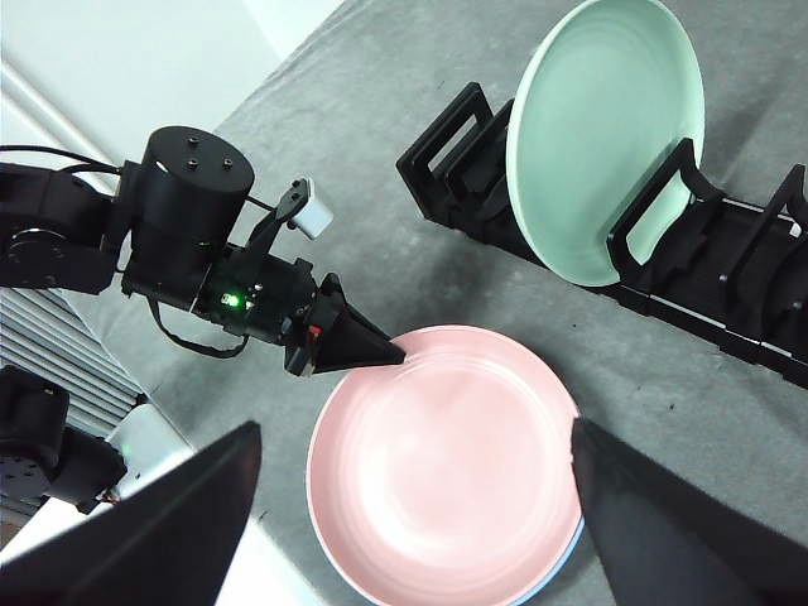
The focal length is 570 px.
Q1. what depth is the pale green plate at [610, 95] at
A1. ~41.3 cm

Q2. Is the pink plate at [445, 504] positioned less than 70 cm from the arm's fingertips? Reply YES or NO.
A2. YES

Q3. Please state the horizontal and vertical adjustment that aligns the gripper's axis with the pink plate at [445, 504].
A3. right: 2.2 cm and down: 21.6 cm

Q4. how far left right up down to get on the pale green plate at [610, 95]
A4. right: 14.1 cm and up: 6.1 cm

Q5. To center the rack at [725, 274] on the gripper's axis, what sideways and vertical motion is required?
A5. right: 19.2 cm and down: 4.0 cm

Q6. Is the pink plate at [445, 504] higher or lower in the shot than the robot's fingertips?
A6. lower

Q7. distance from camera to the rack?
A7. ~35.3 cm

